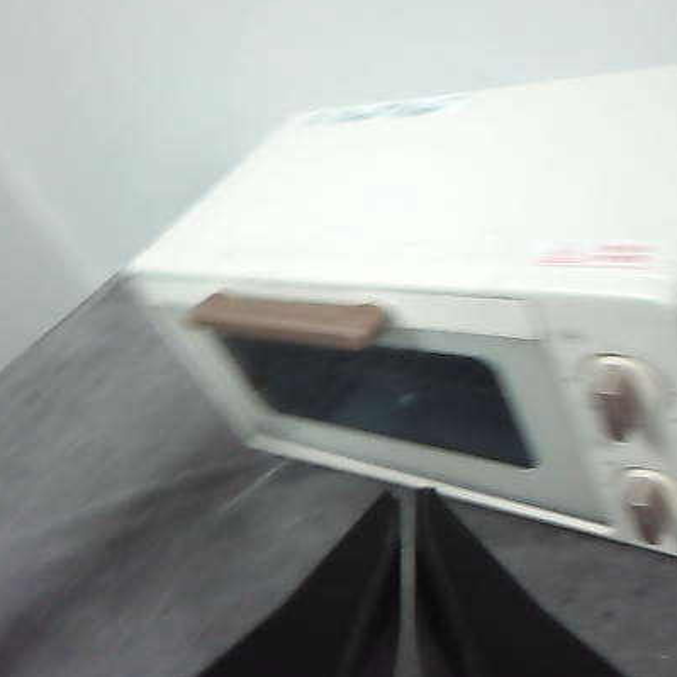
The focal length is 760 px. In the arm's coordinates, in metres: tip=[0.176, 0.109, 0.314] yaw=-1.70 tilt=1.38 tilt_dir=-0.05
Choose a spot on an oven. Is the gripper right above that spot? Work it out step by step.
Oven: at (526, 265)
Spot straight below the gripper: below the image
Gap right in the image ~ 0.024 m
Gap up in the image ~ 0.210 m
Image right, in the arm's axes = (cos(yaw), sin(yaw)) = (cos(-1.70), sin(-1.70)) = (-0.129, -0.992)
Image up, in the arm's axes = (-sin(yaw), cos(yaw)) = (0.992, -0.129)
Move = gap right * image right + gap up * image up = 0.024 * (-0.129, -0.992) + 0.210 * (0.992, -0.129) = (0.205, -0.051) m
Goal = tip + move = (0.176, 0.109) + (0.205, -0.051) = (0.381, 0.058) m
Length of the move = sqrt(0.205**2 + (-0.051)**2) = 0.211 m
Lined up (within 0.02 m)? 0.211 >= 0.02, so no
